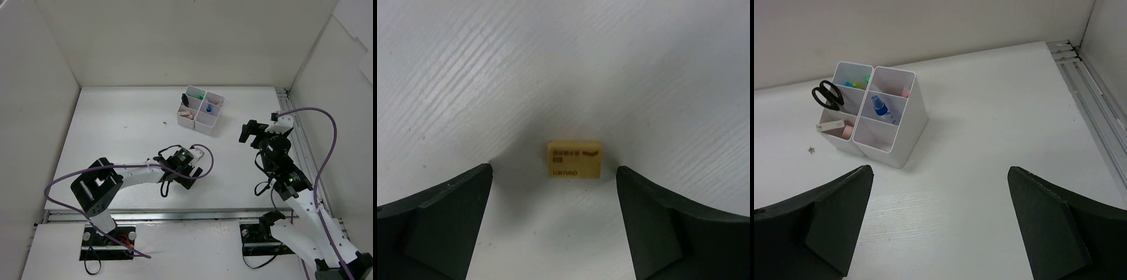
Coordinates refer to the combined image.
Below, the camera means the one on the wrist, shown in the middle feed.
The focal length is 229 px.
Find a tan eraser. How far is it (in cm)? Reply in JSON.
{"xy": [574, 159], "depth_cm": 13.6}
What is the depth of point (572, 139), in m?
0.143
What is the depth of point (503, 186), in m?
0.154
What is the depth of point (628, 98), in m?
0.136
